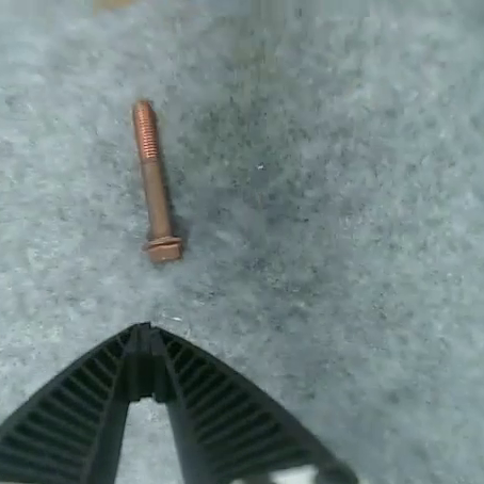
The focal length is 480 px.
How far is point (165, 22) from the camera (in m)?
0.231
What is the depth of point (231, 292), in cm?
22.3
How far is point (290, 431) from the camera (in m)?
0.085
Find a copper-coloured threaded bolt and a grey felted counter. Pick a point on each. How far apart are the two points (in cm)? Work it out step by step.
Copper-coloured threaded bolt: at (156, 180), depth ≈ 21.8 cm
Grey felted counter: at (374, 159), depth ≈ 22.0 cm
Gap across the image ≈ 10.0 cm
Depth gap = 22.0 - 21.8 = 0.2 cm
Total distance = sqrt(gap across the image^2 + depth gap^2) = sqrt(10.0^2 + 0.2^2) = 10.0 cm
